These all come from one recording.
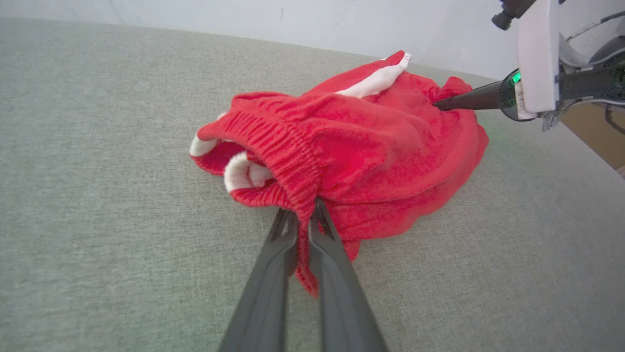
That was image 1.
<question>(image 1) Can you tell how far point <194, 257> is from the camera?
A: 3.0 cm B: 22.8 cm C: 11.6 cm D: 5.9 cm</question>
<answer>C: 11.6 cm</answer>
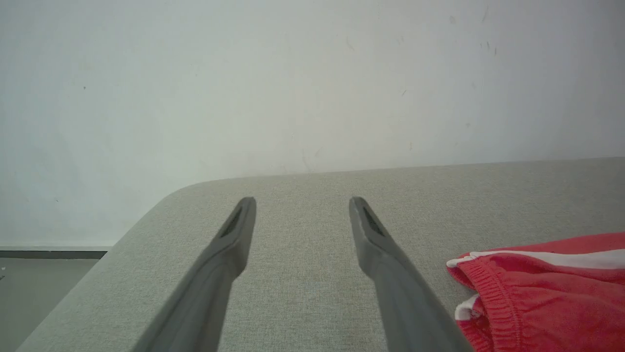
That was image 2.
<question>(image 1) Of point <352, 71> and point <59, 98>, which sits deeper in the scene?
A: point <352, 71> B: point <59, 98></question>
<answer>A: point <352, 71></answer>
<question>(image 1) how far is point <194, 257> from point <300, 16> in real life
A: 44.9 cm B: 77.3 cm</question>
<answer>A: 44.9 cm</answer>
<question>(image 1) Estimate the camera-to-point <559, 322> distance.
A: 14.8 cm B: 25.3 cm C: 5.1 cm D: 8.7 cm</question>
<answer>A: 14.8 cm</answer>
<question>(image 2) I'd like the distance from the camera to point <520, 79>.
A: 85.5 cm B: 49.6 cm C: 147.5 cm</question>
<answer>B: 49.6 cm</answer>
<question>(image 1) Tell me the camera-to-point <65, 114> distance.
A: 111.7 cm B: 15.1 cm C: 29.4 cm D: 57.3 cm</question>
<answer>B: 15.1 cm</answer>
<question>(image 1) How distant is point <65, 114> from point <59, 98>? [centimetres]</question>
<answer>2.2 cm</answer>
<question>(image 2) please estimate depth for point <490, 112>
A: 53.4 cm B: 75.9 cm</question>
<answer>A: 53.4 cm</answer>
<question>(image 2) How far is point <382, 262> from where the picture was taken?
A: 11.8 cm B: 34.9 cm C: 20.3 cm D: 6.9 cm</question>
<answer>D: 6.9 cm</answer>
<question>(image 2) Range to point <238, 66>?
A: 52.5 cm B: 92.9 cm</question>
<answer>A: 52.5 cm</answer>
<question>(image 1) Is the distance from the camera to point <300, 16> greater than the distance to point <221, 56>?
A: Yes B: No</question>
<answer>A: Yes</answer>
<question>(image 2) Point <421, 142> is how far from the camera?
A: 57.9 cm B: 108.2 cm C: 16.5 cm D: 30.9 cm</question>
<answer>A: 57.9 cm</answer>
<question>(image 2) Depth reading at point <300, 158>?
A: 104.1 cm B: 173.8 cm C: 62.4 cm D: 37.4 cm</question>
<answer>C: 62.4 cm</answer>
